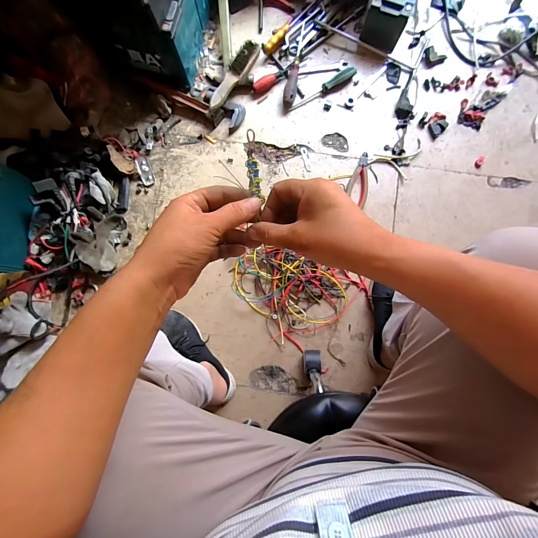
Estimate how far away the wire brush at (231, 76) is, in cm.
71.4
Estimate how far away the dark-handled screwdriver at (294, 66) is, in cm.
74.5
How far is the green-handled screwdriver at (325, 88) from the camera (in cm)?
74.0
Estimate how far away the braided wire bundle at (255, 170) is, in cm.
27.6
